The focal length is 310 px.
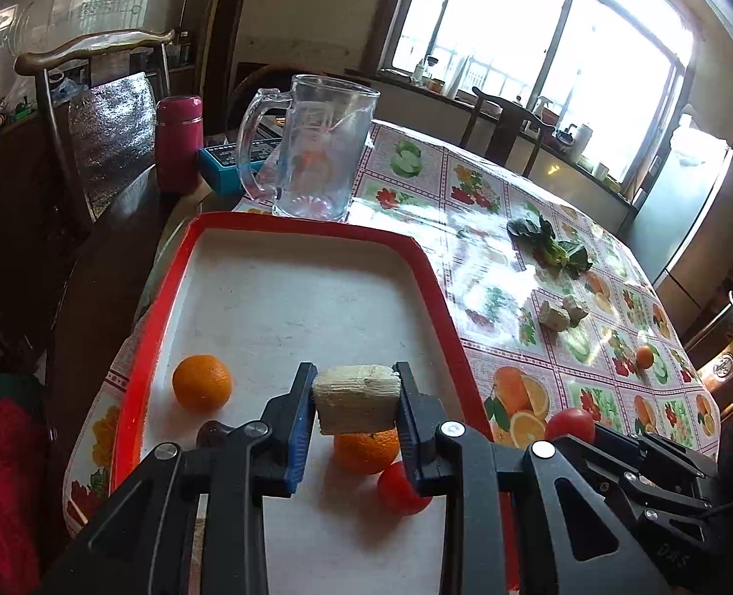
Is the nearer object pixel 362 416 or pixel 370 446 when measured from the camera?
pixel 362 416

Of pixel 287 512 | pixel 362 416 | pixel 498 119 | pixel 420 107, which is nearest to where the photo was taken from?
pixel 362 416

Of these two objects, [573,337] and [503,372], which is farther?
[573,337]

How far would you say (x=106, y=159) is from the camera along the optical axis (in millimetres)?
372

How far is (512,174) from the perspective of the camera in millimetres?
516

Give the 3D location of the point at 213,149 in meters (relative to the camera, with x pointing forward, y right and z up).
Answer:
(0.318, -0.192, 0.187)

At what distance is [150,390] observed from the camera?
0.454ft

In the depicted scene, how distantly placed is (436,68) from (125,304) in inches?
68.92

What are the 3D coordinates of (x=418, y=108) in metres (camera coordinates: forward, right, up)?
(1.352, 0.280, 0.978)

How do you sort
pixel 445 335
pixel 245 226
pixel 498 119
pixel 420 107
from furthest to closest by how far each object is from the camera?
pixel 420 107 → pixel 498 119 → pixel 245 226 → pixel 445 335

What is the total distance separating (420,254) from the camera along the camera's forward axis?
10.81 inches

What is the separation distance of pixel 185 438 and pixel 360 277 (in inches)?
7.48

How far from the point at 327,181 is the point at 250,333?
0.159 metres

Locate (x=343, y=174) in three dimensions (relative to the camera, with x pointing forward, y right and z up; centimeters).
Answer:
(27.3, -2.1, 11.7)

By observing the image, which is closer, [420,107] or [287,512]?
[287,512]

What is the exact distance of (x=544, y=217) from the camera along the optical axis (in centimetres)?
48.4

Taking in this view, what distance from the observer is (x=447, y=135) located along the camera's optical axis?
54.79 inches

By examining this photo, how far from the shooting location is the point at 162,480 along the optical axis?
0.174 ft

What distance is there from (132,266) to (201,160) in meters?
0.160

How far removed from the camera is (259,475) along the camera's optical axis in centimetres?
6.5

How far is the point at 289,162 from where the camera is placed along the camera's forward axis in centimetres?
25.0

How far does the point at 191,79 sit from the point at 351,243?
4.721 ft

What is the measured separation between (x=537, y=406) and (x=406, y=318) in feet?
0.466
